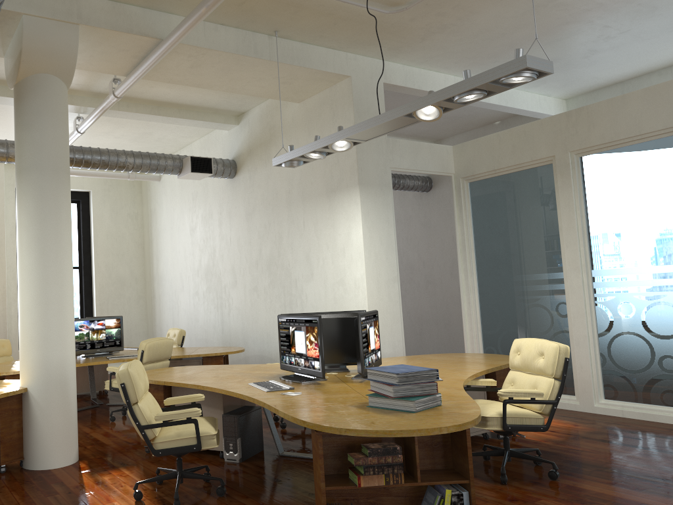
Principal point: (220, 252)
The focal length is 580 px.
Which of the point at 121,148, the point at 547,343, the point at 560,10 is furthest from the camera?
the point at 121,148

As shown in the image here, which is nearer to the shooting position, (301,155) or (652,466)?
(652,466)

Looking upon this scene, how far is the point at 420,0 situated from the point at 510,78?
2359 mm

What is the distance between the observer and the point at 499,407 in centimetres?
455

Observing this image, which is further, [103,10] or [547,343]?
[103,10]

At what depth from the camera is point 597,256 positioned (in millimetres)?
6484

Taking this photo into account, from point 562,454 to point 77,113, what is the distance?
285 inches

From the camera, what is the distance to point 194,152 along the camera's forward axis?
10948 millimetres

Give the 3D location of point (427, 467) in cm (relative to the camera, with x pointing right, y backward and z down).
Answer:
(125, -352, 129)

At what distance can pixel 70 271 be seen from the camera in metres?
5.65

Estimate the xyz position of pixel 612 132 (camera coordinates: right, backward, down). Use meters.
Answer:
(4.23, -6.27, -1.29)

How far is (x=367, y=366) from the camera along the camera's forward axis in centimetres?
480

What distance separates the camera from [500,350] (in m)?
7.52

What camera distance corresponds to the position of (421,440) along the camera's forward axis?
11.6 feet

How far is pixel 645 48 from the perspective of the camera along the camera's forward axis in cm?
759

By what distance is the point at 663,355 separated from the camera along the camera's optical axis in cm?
594

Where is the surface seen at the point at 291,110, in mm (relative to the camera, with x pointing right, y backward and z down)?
(1017, -8305, -2027)

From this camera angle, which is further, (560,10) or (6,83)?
(6,83)

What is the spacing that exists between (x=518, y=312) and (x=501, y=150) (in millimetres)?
2053

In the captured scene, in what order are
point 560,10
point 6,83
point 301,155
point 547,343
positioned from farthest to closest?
1. point 6,83
2. point 560,10
3. point 301,155
4. point 547,343

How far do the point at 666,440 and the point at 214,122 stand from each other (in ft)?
22.7

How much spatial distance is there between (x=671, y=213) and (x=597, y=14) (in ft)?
7.88

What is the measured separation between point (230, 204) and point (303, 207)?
199cm
